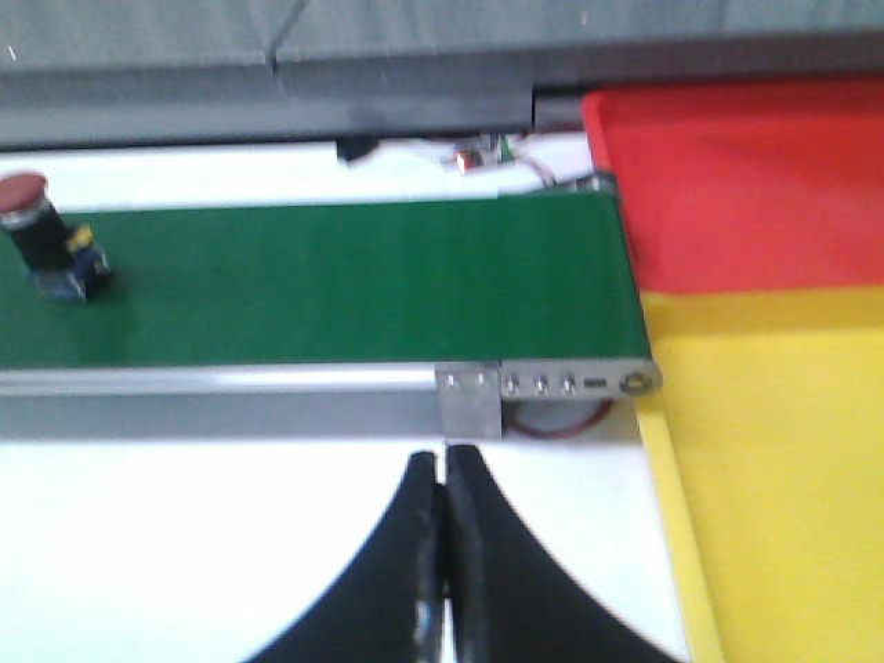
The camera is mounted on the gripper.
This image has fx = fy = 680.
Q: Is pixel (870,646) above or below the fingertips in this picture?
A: Below.
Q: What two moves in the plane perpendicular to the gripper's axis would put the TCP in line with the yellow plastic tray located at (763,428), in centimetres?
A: 17.7 cm to the right / 12.2 cm down.
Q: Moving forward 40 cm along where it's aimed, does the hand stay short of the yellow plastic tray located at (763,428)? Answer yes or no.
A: No.
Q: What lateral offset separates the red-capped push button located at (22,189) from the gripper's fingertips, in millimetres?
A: 229 mm to the left.
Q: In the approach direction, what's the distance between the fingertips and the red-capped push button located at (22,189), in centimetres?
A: 27.1 cm.
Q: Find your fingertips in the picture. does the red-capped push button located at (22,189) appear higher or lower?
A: Higher.
